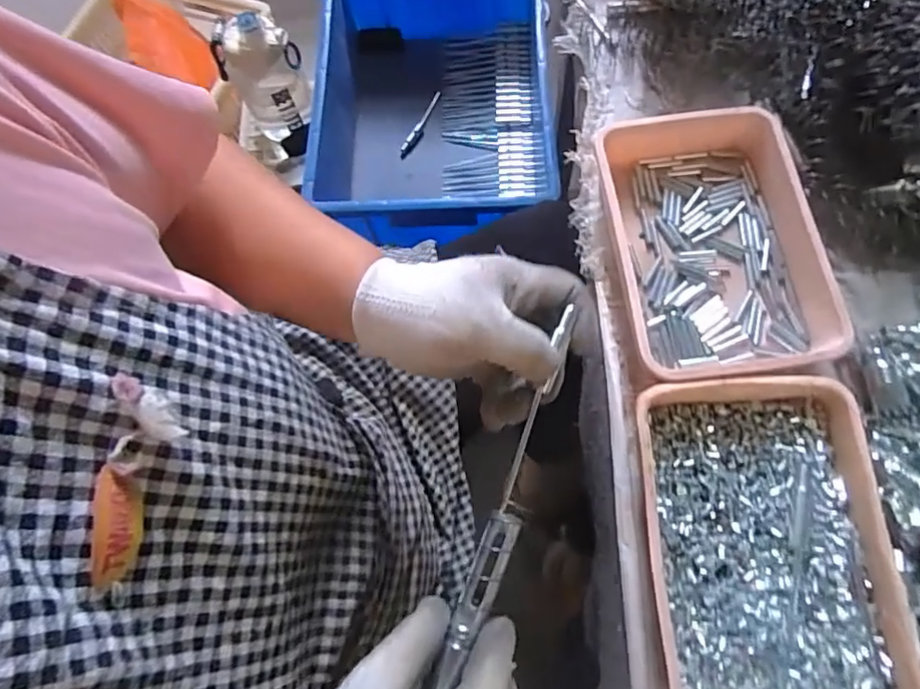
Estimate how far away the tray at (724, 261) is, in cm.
42.5
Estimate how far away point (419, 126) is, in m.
0.85
